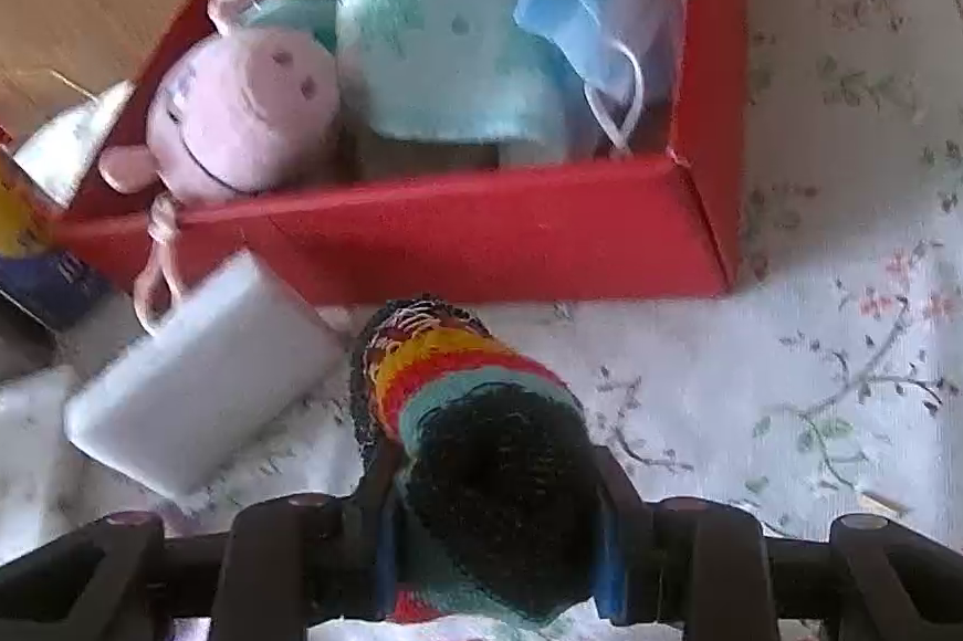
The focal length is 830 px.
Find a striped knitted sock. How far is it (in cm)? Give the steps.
Location: (498, 498)
Edge pixels: (397, 478), (587, 436)
Size in the image = √((587 − 397)² + (478 − 436)²) = 195 px
Physical size ≈ 2.7 cm
Distance from the camera = focal length × physical size ÷ size in the image = 830 × 2.7 ÷ 195 = 11.5 cm
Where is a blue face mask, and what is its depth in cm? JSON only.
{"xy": [608, 10], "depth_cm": 23.6}
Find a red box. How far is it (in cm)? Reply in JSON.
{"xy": [651, 224], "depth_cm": 22.7}
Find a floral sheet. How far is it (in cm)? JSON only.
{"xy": [891, 359], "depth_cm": 21.9}
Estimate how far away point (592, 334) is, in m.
0.27
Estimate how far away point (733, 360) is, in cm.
24.3
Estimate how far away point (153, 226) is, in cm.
29.5
